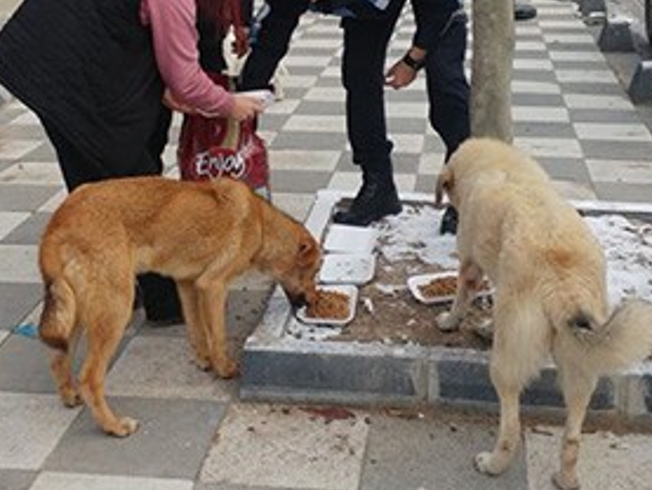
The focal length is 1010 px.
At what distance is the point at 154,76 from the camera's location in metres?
3.60

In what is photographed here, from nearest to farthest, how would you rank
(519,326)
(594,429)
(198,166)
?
(519,326) < (594,429) < (198,166)

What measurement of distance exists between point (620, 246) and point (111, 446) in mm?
2222

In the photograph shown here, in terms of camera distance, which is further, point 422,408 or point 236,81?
point 236,81

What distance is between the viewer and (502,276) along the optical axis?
9.36 feet

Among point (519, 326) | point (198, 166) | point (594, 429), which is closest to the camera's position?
point (519, 326)

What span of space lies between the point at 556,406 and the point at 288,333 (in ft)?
3.07

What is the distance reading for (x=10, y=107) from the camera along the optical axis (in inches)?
300

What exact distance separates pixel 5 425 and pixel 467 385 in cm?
153

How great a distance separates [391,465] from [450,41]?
2.03 m

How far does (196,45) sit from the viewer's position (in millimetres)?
3510

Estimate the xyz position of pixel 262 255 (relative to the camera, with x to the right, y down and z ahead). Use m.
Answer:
(-0.22, 0.04, 3.51)

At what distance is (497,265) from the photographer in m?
2.96

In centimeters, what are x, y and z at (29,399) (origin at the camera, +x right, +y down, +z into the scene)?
(-103, 53, 350)

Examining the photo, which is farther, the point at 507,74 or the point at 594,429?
the point at 507,74

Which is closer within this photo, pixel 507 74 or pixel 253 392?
pixel 253 392

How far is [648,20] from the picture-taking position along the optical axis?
9.44 m

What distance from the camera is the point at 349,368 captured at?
339cm

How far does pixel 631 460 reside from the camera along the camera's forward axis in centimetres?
309

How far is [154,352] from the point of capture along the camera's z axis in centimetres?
382

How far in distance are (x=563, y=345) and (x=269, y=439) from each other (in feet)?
3.37

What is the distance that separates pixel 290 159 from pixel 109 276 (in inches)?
123

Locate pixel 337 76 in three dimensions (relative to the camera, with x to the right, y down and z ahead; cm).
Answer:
(10, -142, 843)
